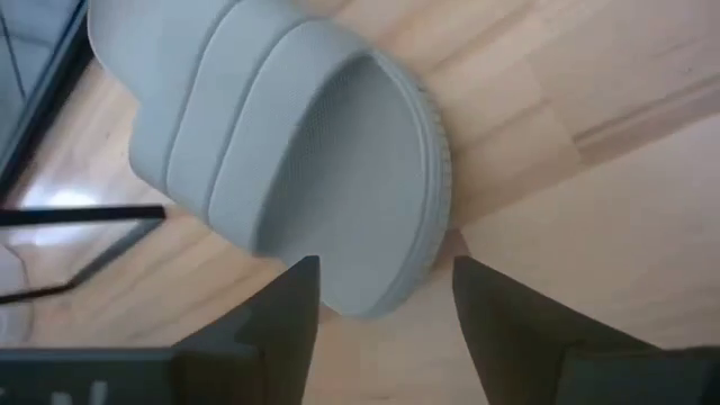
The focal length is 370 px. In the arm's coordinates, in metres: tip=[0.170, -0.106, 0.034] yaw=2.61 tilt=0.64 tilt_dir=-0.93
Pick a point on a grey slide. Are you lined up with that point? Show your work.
Grey slide: at (286, 146)
Where the gripper would land if lowered vertically: (424, 251)
Gap right in the picture ≈ -0.042 m
Gap up in the picture ≈ 0.037 m
Picture right, in the arm's axes = (cos(yaw), sin(yaw)) = (cos(2.61), sin(2.61)) = (-0.862, 0.507)
Picture up, in the arm's axes = (-sin(yaw), cos(yaw)) = (-0.507, -0.862)
Move = gap right · picture right + gap up · picture up = -0.042 · (-0.862, 0.507) + 0.037 · (-0.507, -0.862) = (0.017, -0.053) m
Goal = tip + move = (0.170, -0.106) + (0.017, -0.053) = (0.187, -0.159) m
Length of the move = √(0.017² + (-0.053)²) = 0.056 m
Lined up (within 0.02 m)? 0.056 ≥ 0.02, so no
